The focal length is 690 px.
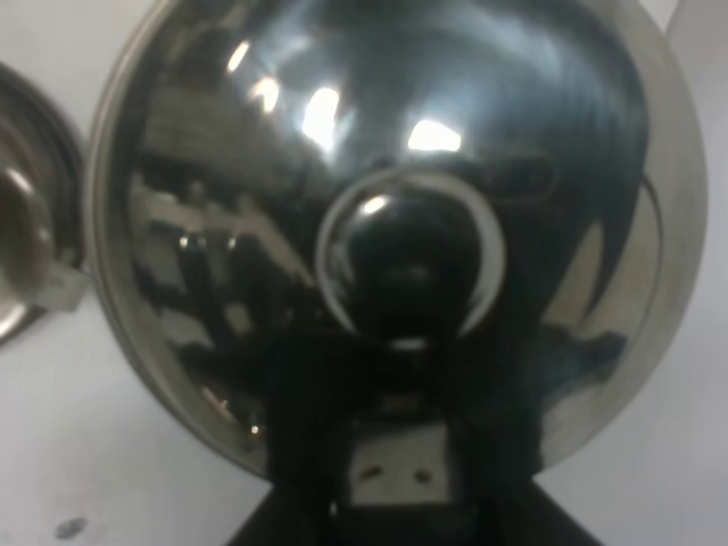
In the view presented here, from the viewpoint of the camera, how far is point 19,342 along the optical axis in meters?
0.227

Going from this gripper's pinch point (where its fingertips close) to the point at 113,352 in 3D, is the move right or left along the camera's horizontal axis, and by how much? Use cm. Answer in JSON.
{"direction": "left", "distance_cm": 9.2}

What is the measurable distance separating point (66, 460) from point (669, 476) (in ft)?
0.702

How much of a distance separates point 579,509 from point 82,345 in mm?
260

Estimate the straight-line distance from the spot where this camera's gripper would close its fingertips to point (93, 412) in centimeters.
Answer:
16.3

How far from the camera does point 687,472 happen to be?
93 mm

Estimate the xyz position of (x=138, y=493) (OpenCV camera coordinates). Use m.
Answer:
(-0.032, 0.031, 0.099)

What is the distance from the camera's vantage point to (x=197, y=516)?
287 mm

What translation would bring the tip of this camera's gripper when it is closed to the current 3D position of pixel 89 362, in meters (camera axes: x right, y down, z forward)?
(-0.099, 0.001, 0.122)

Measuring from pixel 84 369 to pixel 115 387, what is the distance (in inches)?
0.54

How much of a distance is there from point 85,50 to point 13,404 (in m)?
0.117

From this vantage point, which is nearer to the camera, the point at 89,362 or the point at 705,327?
the point at 89,362

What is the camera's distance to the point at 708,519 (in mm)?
88

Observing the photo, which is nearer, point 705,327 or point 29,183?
point 29,183

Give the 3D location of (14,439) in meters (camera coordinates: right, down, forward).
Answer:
(-0.118, 0.055, 0.234)

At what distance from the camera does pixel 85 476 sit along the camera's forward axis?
0.253 m

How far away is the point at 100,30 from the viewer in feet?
0.706

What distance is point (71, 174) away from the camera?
21.3 centimetres

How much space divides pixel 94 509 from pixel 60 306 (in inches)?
4.93

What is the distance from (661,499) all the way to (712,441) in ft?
0.979

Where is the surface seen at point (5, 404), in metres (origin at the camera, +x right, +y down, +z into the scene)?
(-0.118, 0.043, 0.229)

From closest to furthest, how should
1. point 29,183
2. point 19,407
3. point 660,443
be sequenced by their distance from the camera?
point 660,443, point 29,183, point 19,407

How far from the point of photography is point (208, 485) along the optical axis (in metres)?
0.286

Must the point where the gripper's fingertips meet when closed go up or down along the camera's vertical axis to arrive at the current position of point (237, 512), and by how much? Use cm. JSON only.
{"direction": "down", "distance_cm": 7.2}

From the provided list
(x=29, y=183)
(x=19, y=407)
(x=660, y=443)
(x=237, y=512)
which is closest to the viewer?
(x=660, y=443)

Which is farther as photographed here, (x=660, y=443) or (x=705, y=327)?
(x=705, y=327)

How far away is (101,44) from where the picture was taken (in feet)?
0.710
